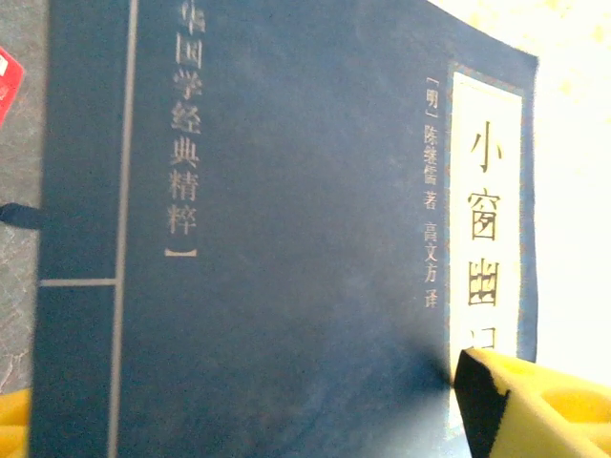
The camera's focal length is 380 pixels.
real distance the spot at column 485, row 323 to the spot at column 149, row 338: 0.09m
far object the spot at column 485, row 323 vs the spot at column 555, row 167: The spot at column 555, row 167
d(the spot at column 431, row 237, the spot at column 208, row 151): 0.06m
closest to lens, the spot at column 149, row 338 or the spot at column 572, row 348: The spot at column 149, row 338
